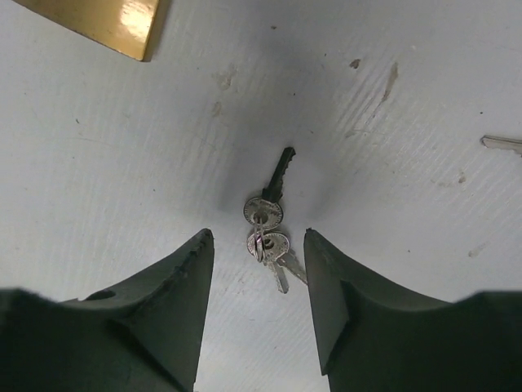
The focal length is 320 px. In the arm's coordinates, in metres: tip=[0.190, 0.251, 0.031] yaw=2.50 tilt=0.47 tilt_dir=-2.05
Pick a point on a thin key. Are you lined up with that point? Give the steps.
Thin key: at (272, 193)
Going straight down, the gripper lands at: (261, 224)
Error right in the picture ≈ 0.006 m
Error up in the picture ≈ 0.017 m
Picture right, in the arm's axes = (cos(yaw), sin(yaw)) = (cos(2.50), sin(2.50)) = (-0.801, 0.598)
Picture up, in the arm's axes = (-sin(yaw), cos(yaw)) = (-0.598, -0.801)
Move = error right × picture right + error up × picture up = 0.006 × (-0.801, 0.598) + 0.017 × (-0.598, -0.801) = (-0.015, -0.010) m
Target = tip + move = (0.190, 0.251) + (-0.015, -0.010) = (0.175, 0.241) m
Length of the move = √((-0.015)² + (-0.010)²) = 0.018 m
Lined up (within 0.02 m)? 0.018 < 0.02, so yes
